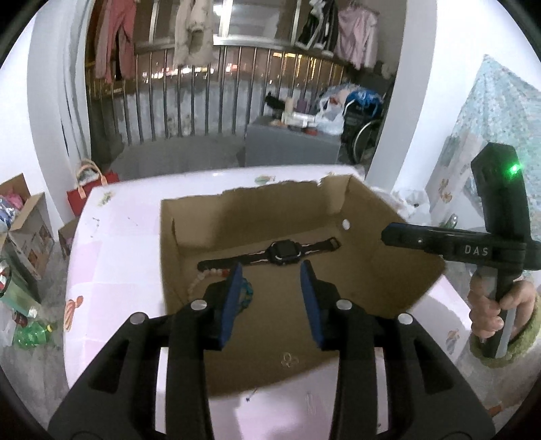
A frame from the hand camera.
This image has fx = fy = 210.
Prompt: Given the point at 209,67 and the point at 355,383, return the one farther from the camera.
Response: the point at 209,67

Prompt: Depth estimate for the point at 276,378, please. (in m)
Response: 0.18m

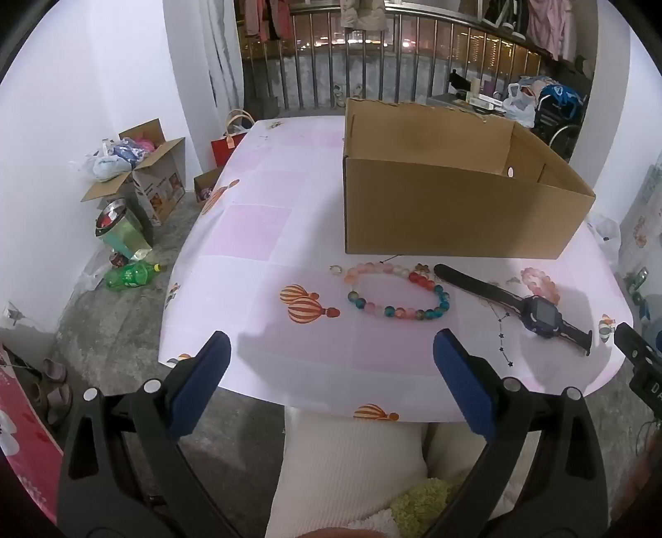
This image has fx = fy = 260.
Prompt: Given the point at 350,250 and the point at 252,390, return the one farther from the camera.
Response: the point at 350,250

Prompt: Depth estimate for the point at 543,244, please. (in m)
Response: 0.23m

